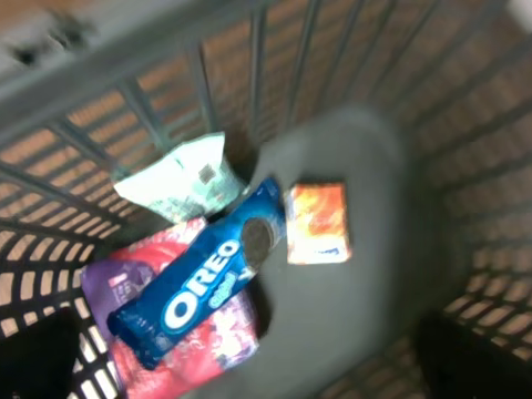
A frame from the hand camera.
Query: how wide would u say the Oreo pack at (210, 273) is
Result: Approximately 54 millimeters.
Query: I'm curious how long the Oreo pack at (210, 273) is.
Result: Around 184 millimeters, longest side.
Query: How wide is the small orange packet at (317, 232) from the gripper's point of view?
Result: I'd estimate 57 millimeters.
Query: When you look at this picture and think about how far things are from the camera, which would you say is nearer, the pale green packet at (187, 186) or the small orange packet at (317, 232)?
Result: Pretty sure it's the pale green packet.
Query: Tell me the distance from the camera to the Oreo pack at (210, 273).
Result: The depth is 296 millimeters.
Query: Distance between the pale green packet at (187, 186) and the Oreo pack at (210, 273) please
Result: roughly 76 millimeters
